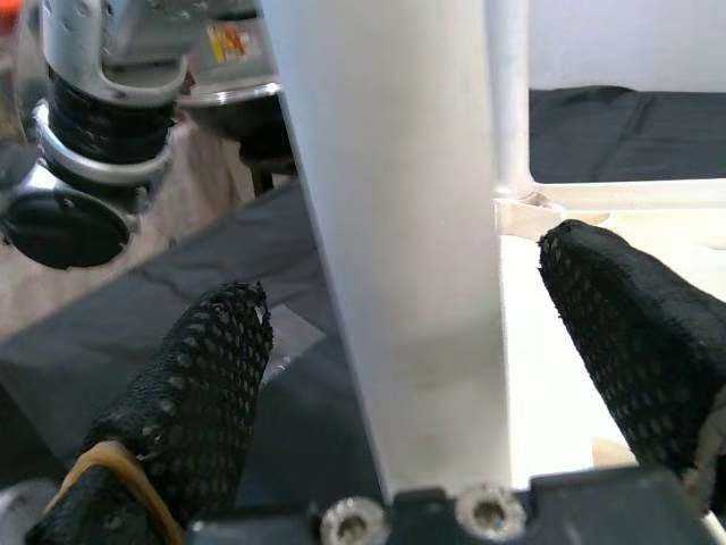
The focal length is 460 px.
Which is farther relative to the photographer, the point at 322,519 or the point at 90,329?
the point at 90,329

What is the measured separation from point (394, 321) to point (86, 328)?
1.155 feet

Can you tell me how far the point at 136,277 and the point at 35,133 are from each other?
0.18 meters

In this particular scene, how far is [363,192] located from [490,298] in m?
0.03

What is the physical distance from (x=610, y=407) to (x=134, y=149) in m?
0.26

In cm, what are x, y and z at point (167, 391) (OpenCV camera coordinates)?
(-2.7, 1.7, 6.3)

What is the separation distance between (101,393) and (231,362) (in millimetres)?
273

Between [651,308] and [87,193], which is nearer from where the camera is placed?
[651,308]

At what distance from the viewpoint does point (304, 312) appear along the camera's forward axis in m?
0.37

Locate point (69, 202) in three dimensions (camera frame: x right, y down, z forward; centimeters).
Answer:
(-16.4, -3.7, 25.7)

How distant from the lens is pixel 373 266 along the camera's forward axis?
0.08 meters

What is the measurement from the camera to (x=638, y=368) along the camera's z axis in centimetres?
6.8

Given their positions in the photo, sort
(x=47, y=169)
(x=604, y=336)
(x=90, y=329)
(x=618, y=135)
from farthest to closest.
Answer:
(x=618, y=135) → (x=90, y=329) → (x=47, y=169) → (x=604, y=336)

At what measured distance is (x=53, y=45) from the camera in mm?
206

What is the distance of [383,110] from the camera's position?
0.211 feet

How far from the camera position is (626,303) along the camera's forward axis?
0.233ft

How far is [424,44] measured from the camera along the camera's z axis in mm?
61

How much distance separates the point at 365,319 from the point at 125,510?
4.6 centimetres

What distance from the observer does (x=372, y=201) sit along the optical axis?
7.3 cm

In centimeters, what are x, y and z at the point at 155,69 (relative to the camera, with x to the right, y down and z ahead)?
(-10.1, -9.7, 22.5)

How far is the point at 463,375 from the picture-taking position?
0.280 ft

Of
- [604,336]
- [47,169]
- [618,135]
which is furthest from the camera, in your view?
[618,135]

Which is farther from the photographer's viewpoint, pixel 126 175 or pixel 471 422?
pixel 126 175
